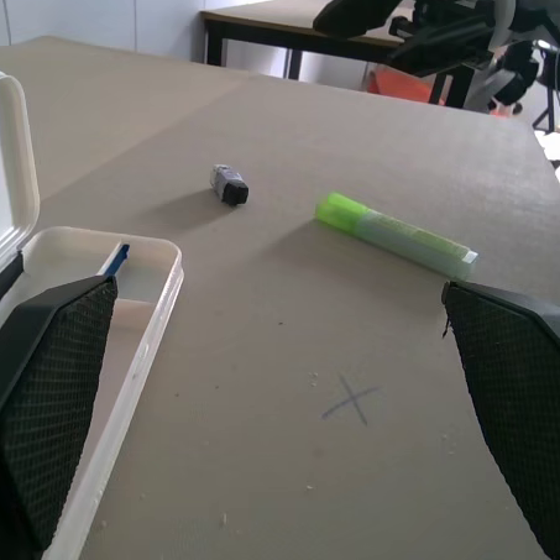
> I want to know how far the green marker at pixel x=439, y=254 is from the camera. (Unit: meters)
0.302 m.
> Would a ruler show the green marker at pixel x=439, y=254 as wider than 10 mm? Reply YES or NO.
YES.
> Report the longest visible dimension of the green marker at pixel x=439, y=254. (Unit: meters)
0.109 m.
